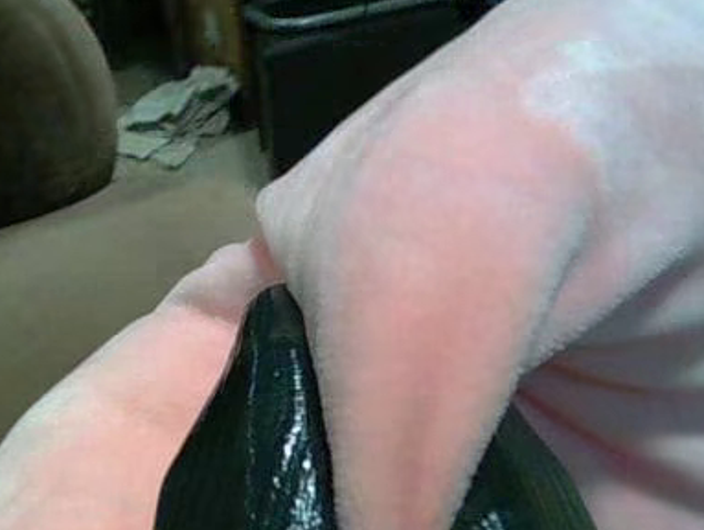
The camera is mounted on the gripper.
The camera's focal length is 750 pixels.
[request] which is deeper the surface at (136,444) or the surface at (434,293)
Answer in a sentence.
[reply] Seen from the camera, of the surface at (136,444) and the surface at (434,293) the further one is the surface at (136,444).
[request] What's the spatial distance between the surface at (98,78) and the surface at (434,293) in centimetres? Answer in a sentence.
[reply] distance from the surface at (98,78) to the surface at (434,293) is roughly 74.6cm
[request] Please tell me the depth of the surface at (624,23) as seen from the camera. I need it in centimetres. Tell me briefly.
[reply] The surface at (624,23) sits 10.5cm from the camera.
